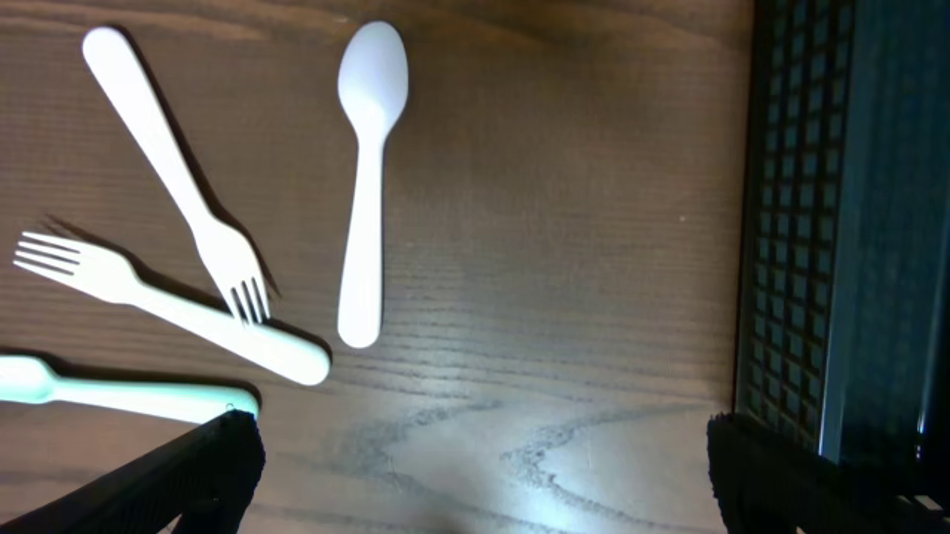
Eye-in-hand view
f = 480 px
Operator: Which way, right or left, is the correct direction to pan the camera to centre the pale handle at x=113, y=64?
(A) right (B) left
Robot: (B) left
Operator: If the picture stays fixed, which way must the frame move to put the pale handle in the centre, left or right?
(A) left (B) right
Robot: (A) left
